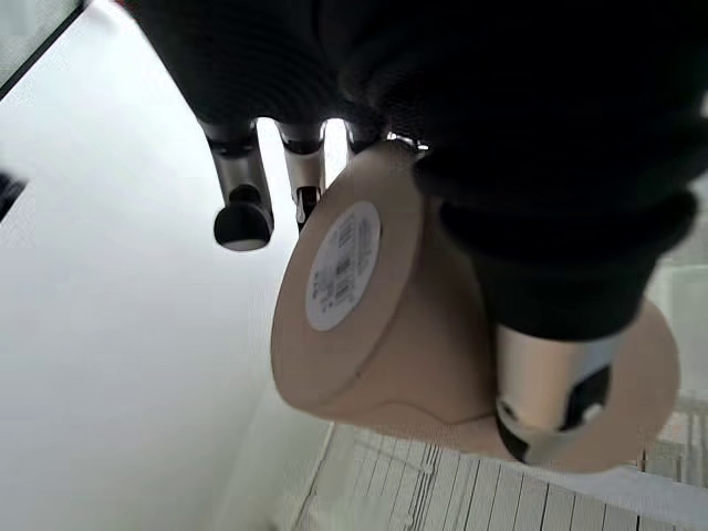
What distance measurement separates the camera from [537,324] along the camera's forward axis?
0.218 ft

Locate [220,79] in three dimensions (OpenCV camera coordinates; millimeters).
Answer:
(-30, -45, 75)

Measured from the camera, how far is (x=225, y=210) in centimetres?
12.2

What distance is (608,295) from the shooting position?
0.190 feet

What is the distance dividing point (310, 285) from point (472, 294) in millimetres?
61

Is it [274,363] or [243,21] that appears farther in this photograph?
[274,363]

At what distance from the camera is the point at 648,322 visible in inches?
4.35

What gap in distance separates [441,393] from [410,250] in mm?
42

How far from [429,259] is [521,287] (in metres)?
0.021

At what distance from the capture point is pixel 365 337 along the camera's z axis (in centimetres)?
8.7

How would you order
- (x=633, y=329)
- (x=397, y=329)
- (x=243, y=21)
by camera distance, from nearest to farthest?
(x=243, y=21), (x=397, y=329), (x=633, y=329)

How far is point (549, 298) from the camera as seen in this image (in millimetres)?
61

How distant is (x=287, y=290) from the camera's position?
0.470 ft

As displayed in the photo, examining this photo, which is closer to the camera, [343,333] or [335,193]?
[343,333]

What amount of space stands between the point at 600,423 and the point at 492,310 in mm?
76

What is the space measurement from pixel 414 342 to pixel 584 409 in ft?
0.135

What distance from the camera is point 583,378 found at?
7.3cm

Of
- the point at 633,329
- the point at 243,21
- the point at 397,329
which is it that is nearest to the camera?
the point at 243,21

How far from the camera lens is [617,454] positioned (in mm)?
122

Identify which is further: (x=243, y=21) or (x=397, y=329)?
(x=397, y=329)

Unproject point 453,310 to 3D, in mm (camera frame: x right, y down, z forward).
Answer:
(23, 6, 83)

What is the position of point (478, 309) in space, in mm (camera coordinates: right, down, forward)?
(29, 6, 84)
